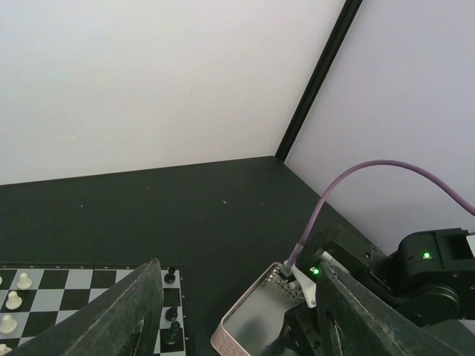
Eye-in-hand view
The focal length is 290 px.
Pointing the TCP at the pawn located at (25, 282) means moving it in the image down.
In this image, the small black-and-silver checked board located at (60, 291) sits on the gripper's left.
From the wrist cam's viewpoint, getting the tool on the small black-and-silver checked board means going down.
